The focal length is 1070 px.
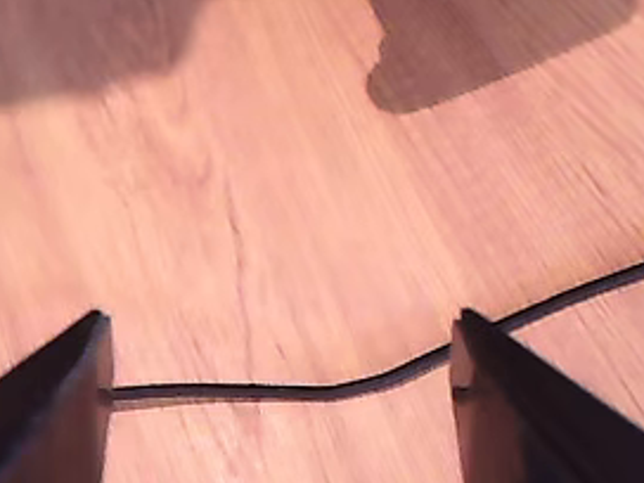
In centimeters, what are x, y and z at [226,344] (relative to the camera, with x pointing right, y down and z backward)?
(-3.2, 3.4, -36.0)

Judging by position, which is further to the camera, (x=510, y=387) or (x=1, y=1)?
(x=1, y=1)

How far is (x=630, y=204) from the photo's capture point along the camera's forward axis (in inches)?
13.65

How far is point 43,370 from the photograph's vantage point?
0.113 m

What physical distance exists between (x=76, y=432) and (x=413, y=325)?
0.795 feet

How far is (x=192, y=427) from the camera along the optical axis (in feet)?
1.166

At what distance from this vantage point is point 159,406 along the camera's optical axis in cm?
36.0

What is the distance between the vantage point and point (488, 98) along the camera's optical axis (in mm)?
364

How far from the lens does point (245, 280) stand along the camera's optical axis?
1.196 feet

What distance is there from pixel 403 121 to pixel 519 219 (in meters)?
0.051

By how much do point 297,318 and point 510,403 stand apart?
0.249m

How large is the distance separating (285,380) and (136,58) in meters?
0.133

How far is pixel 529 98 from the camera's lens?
36.2 centimetres

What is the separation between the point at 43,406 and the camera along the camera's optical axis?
4.14 inches

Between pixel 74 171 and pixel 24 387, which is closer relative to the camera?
pixel 24 387

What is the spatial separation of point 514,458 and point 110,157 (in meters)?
0.295

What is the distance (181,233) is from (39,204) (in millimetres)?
56

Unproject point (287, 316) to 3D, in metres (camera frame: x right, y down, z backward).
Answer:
(-0.011, 0.024, -0.359)

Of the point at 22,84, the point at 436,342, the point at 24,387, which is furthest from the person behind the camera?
the point at 22,84

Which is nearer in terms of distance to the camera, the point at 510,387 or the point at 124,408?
the point at 510,387

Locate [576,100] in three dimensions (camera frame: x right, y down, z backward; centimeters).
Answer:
(8.4, -4.7, -35.8)

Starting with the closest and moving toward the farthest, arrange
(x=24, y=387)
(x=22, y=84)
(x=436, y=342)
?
1. (x=24, y=387)
2. (x=436, y=342)
3. (x=22, y=84)

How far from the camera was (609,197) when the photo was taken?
0.349 meters
